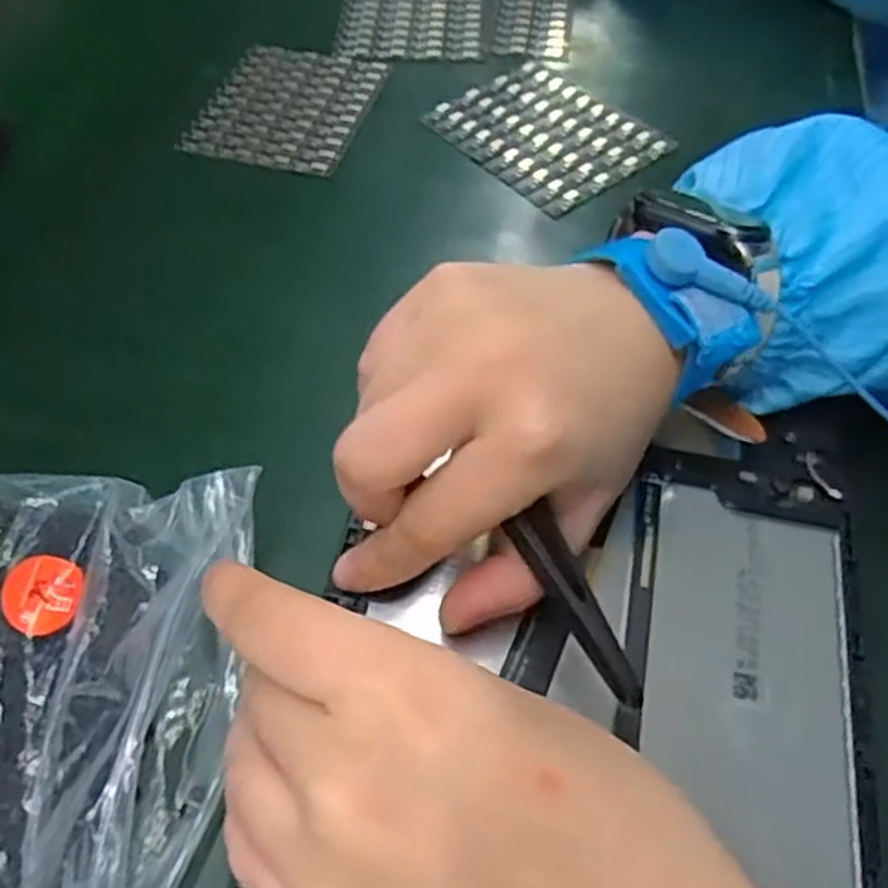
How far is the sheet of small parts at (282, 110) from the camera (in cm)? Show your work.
Opposite edges: (176, 146), (389, 67)
Physical size ≈ 11.7 cm
Size in pixels = √((389 − 176)² + (146 − 67)²) = 227 px
Focal length ≈ 850 px
Depth = focal length × physical size ÷ size in pixels = 850 × 11.7 ÷ 227 = 43.8 cm
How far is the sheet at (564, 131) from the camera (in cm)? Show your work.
Opposite edges: (422, 120), (676, 147)
Physical size ≈ 12.5 cm
Size in pixels = √((676 − 422)² + (147 − 120)²) = 255 px
Depth = focal length × physical size ÷ size in pixels = 850 × 12.5 ÷ 255 = 41.7 cm
